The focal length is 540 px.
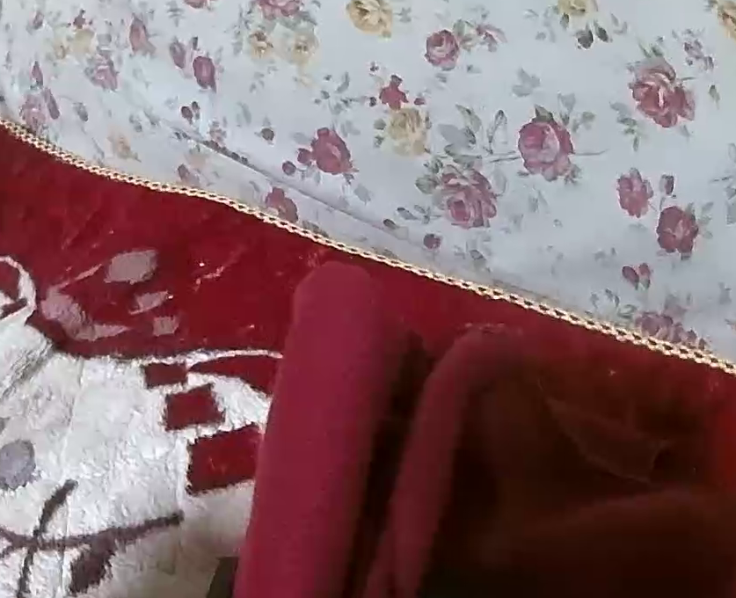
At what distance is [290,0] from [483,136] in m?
0.13

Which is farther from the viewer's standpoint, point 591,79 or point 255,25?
point 255,25

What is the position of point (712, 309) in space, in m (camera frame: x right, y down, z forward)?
(0.160, -0.006, 0.217)

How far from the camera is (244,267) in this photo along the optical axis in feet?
0.94

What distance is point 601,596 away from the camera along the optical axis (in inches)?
4.21

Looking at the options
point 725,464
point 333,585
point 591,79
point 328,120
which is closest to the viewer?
point 333,585

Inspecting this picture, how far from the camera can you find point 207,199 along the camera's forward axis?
0.33 meters

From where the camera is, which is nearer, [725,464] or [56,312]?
[725,464]

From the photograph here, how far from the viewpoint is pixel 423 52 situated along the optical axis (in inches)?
9.50

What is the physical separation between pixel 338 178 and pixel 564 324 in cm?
13.6

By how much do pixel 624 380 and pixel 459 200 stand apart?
0.11m

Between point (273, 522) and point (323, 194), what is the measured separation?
229 mm

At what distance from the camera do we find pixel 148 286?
10.88 inches

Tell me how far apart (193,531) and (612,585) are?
137mm

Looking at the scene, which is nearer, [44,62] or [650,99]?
[650,99]

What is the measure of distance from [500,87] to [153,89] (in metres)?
0.22

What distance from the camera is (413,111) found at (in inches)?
9.92

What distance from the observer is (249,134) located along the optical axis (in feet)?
0.99

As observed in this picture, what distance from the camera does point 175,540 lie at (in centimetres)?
16.6

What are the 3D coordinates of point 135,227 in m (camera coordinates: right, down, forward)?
(-0.142, -0.051, 0.317)

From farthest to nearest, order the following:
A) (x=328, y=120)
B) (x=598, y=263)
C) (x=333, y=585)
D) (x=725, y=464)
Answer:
(x=328, y=120)
(x=598, y=263)
(x=725, y=464)
(x=333, y=585)

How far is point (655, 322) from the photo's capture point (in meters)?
0.24

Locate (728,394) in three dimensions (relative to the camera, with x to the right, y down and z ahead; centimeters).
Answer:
(16.7, 3.2, 20.8)
